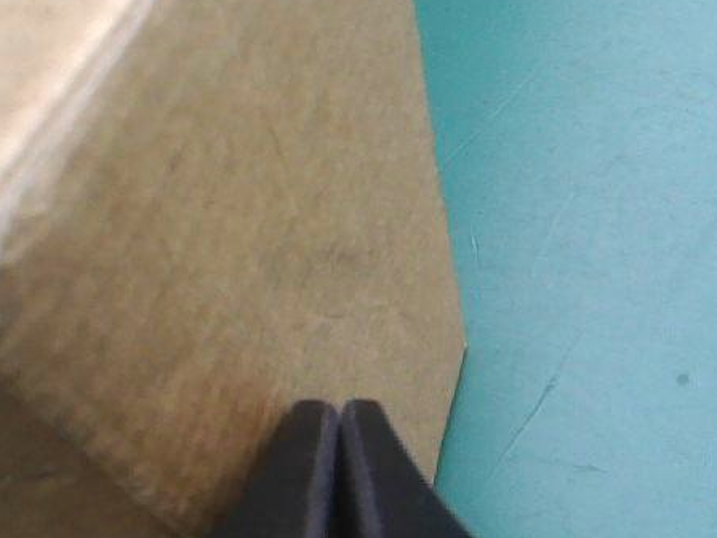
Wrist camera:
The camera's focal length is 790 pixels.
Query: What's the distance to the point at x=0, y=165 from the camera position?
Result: 6.2 centimetres
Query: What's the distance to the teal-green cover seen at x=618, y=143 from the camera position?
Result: 27.2 centimetres
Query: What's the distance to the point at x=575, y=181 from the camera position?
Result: 27.0 centimetres
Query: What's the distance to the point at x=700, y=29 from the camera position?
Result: 28.1 centimetres
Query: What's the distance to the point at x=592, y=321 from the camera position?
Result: 25.1 centimetres
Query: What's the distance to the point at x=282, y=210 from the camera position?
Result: 10.5 centimetres
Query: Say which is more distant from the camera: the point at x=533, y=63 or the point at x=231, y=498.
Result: the point at x=533, y=63
